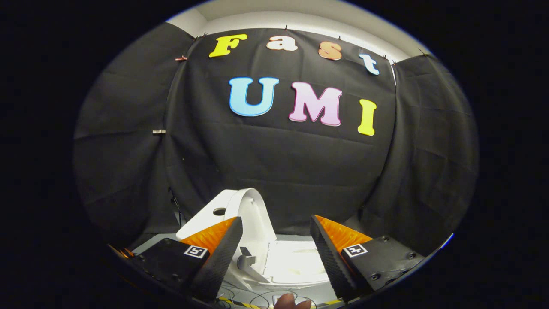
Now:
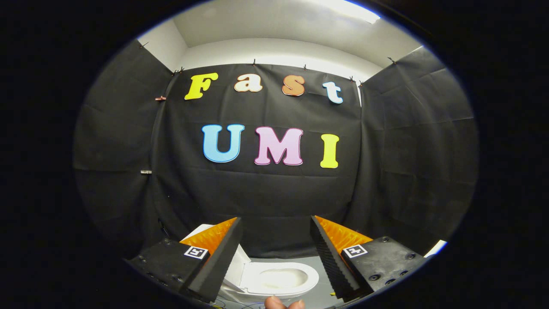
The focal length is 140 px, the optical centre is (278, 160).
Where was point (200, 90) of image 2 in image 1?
[227, 48]
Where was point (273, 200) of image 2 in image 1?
[306, 164]
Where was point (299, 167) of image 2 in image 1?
[337, 128]
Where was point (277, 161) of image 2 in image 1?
[314, 119]
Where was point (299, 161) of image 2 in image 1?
[337, 122]
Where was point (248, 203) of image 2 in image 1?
[277, 165]
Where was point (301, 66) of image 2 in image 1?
[335, 37]
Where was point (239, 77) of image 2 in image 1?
[271, 38]
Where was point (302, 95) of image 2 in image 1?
[339, 60]
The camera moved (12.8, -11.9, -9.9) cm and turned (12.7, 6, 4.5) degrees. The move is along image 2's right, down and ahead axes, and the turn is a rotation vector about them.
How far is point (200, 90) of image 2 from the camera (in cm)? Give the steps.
Same point in image 1: (227, 48)
Lens distortion: too large to triangulate
Depth: about 97.6 cm
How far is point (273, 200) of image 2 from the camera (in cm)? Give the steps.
Same point in image 1: (306, 164)
Lens distortion: too large to triangulate
Depth: about 98.0 cm
